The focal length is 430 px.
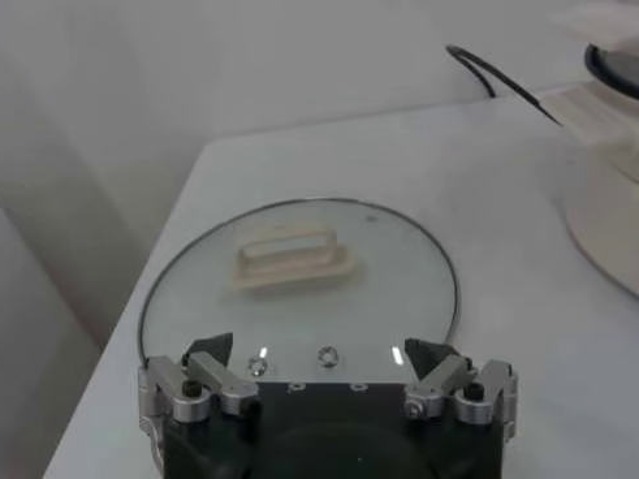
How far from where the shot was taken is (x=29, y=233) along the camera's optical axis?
77.5cm

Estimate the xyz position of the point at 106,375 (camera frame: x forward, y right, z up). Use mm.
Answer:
(342, -177, -112)

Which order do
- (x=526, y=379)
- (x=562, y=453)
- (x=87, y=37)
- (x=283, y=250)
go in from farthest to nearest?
1. (x=87, y=37)
2. (x=283, y=250)
3. (x=526, y=379)
4. (x=562, y=453)

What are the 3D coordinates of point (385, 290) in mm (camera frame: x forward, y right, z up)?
(373, 57, -44)

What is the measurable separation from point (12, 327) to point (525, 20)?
0.852 metres

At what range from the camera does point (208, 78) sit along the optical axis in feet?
2.059

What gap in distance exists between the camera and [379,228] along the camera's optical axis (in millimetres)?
442

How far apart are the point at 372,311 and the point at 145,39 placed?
50.6 centimetres

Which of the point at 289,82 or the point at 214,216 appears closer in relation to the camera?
the point at 214,216

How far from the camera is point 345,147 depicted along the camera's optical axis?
1.983 feet

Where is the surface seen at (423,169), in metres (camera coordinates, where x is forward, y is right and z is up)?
(0.531, 0.126, 0.085)

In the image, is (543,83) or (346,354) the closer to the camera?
(346,354)

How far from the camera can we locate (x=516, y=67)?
25.41 inches

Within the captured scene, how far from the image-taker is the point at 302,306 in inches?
14.44

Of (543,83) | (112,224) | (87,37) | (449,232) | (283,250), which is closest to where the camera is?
(283,250)

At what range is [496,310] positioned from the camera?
13.74 inches

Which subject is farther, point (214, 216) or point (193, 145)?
point (193, 145)

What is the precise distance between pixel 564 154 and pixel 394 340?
34.3 cm

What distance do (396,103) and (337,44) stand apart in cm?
12.8

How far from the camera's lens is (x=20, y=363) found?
0.608 m

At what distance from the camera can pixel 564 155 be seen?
20.13 inches

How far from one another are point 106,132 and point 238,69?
0.240 m

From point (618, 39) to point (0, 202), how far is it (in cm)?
88.4
